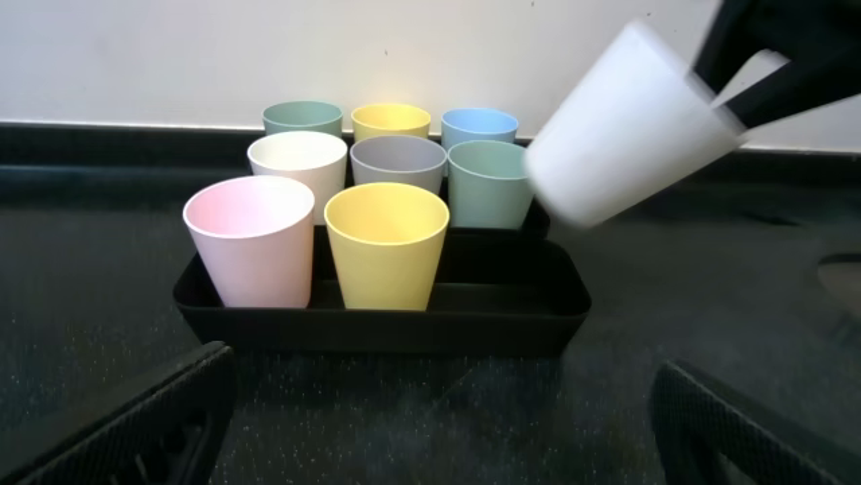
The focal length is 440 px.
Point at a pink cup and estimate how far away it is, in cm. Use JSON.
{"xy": [252, 240], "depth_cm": 23.9}
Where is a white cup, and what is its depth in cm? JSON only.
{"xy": [630, 121], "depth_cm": 18.2}
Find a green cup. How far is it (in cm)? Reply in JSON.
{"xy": [489, 182], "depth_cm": 31.8}
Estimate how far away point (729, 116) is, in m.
0.20
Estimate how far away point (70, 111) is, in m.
0.46
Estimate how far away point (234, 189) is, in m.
0.29
